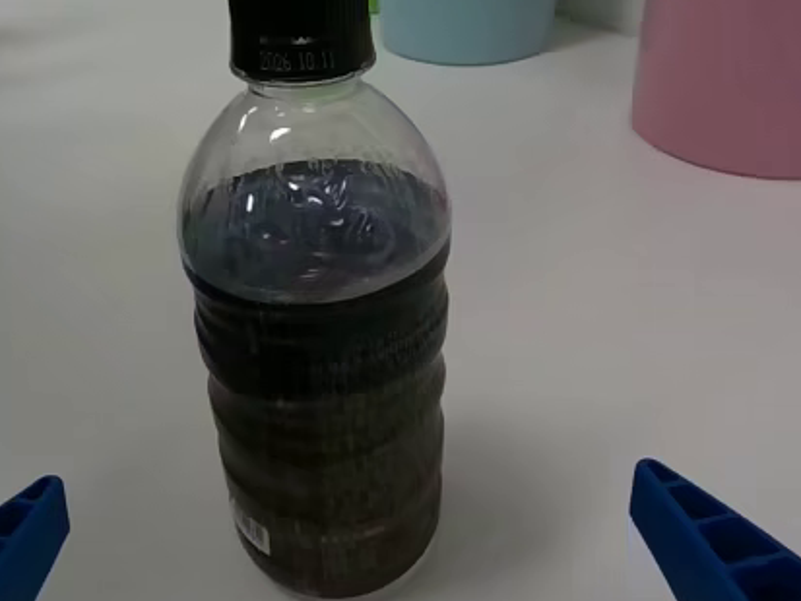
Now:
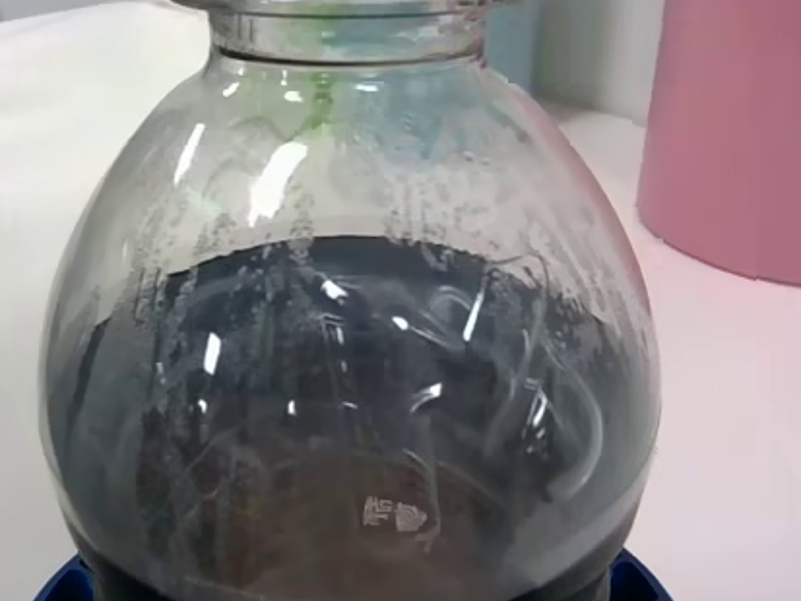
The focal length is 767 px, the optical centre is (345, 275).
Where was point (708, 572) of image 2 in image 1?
[617, 360]
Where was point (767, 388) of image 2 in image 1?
[698, 249]
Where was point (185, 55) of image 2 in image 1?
out of view
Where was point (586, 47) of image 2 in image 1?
out of view
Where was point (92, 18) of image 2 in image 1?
out of view
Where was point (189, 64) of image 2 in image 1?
out of view
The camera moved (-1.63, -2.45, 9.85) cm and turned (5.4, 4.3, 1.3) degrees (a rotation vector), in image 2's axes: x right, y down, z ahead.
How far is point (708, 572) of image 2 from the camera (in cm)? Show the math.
In image 1: (617, 360)
Lens distortion: small
Corrected for the turn = (617, 360) rotated by (-5.4, -4.3, -1.3) degrees = (560, 426)
Disparity in x = 560 − 708 = -148 px
Pixels from centre = 560 − 345 = 215 px
Depth = (focal length × move right − pixels from centre × move ahead) ÷ disparity = (767 × (-1.63) − 215 × 9.85) ÷ (-148) = (-1250.21 − 2117.75) ÷ (-148) = -3367.96 ÷ (-148) = 22.8 cm
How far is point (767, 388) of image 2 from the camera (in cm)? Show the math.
In image 1: (698, 249)
Lens distortion: small
Corrected for the turn = (698, 249) rotated by (-5.4, -4.3, -1.3) degrees = (631, 314)
Disparity in x = 631 − 767 = -136 px
Pixels from centre = 631 − 345 = 286 px
Depth = (focal length × move right − pixels from centre × move ahead) ÷ disparity = (767 × (-1.63) − 286 × 9.85) ÷ (-136) = (-1250.21 − 2817.1) ÷ (-136) = -4067.31 ÷ (-136) = 29.9 cm
